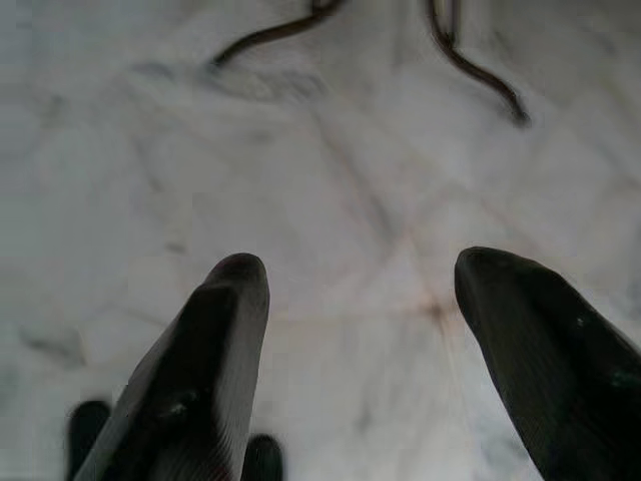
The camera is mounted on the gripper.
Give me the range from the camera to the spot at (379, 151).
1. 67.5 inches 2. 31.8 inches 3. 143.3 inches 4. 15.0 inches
2
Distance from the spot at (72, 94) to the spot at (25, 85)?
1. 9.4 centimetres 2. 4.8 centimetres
1
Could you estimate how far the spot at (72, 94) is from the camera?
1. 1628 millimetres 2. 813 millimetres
2
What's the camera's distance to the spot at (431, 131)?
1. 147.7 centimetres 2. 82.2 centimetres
2
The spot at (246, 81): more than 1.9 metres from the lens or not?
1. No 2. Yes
1
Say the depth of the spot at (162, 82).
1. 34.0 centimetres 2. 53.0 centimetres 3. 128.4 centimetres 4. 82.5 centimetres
4
